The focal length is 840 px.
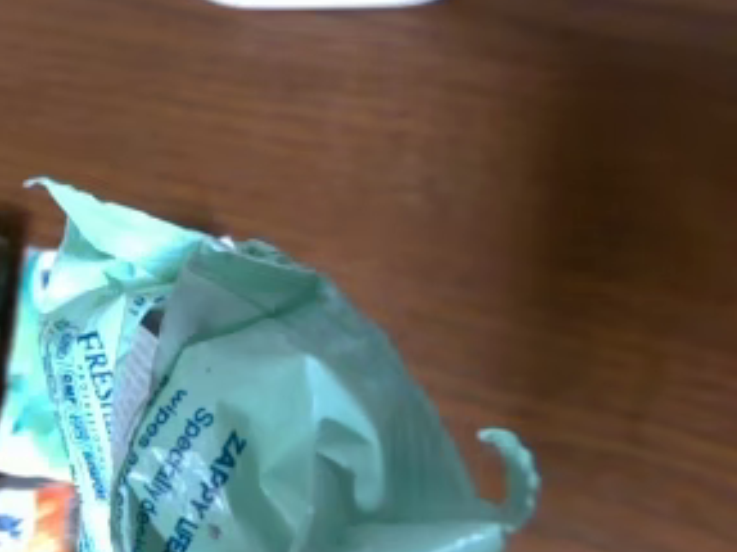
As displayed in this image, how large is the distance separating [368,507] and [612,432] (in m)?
0.188

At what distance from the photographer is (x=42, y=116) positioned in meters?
0.296

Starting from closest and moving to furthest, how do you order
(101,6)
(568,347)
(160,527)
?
1. (160,527)
2. (568,347)
3. (101,6)

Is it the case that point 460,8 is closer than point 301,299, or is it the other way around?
point 301,299

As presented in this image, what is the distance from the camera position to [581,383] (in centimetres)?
25.1

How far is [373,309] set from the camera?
264mm

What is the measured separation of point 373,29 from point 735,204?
0.395ft

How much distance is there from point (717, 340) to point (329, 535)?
0.205 m

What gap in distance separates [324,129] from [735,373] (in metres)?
0.140

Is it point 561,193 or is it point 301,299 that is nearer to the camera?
point 301,299

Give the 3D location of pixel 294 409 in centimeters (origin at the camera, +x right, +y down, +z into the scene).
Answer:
(-0.7, 1.2, 7.4)

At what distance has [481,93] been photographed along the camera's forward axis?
10.74 inches

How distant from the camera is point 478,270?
0.859 ft

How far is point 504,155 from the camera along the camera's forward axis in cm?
26.8

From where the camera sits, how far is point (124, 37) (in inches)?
11.69

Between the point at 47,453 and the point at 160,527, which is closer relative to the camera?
the point at 160,527

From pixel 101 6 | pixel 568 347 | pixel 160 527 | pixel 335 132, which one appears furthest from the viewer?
pixel 101 6

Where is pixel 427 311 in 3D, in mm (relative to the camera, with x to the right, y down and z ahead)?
(17, 11, 261)

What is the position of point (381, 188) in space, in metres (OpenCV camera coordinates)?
(0.003, -0.027, 0.271)

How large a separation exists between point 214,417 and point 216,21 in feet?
0.796

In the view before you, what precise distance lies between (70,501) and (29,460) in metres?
0.032

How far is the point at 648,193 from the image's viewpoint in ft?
0.850

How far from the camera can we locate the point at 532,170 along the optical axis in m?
0.265
